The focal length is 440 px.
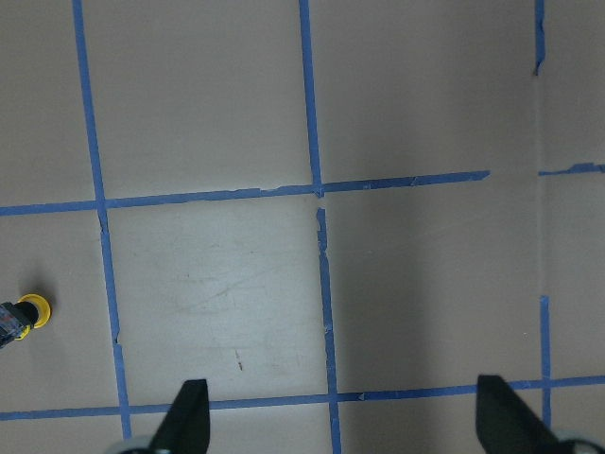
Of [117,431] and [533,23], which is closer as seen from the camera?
[533,23]

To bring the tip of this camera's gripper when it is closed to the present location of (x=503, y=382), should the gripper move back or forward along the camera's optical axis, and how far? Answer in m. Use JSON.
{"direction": "back", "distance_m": 0.024}

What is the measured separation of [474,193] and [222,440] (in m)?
0.401

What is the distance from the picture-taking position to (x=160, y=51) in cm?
46.4

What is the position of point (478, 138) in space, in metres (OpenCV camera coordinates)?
(0.185, -0.096, 0.468)

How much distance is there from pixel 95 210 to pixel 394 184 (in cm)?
32.9

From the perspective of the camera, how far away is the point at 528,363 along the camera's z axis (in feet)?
1.623

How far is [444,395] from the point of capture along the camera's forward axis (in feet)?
1.643

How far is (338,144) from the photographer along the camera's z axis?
0.471 m

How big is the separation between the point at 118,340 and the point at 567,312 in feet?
1.663

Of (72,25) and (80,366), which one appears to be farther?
(80,366)

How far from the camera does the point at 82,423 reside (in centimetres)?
51.3

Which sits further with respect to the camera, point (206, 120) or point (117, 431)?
point (117, 431)

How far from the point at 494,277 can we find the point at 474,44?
250 mm

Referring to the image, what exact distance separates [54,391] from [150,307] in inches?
6.11

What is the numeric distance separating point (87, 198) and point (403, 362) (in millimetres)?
397

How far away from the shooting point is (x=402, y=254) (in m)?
0.483

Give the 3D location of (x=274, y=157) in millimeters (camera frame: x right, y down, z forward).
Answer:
(-33, -77, 474)

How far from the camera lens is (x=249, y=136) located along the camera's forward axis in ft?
1.549

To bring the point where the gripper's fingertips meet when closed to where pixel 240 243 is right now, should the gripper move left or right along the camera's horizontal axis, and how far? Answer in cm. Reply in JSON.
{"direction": "left", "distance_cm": 8.4}

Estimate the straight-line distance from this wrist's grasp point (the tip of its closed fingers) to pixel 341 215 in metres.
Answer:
0.329

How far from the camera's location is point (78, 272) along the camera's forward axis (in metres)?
0.493

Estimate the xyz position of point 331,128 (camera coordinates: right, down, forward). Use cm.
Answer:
(2.8, -10.8, 47.0)

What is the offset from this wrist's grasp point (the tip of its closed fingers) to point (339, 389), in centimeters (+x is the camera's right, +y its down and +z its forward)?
(2.7, 12.6, 34.2)

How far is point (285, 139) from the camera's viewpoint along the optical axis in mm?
472
